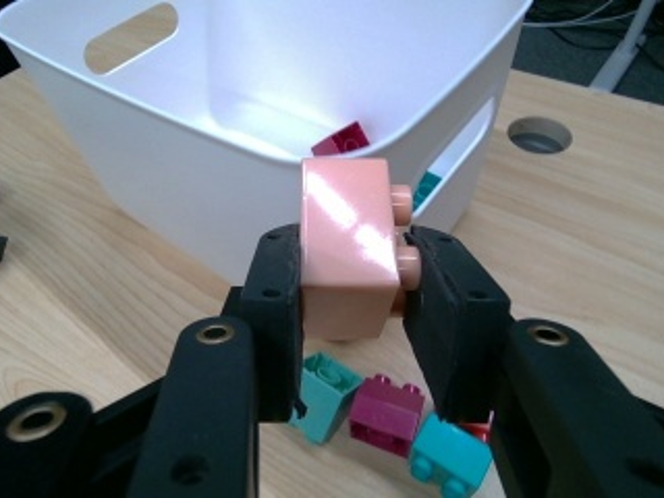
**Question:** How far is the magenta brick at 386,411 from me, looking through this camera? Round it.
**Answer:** 8 inches

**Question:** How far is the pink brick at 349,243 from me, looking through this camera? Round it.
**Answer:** 4 inches

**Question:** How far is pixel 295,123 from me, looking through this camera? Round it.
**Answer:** 16 inches

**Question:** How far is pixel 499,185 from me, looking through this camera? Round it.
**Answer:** 13 inches

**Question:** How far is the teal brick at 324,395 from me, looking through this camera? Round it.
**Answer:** 9 inches

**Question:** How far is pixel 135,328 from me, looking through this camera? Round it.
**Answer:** 11 inches

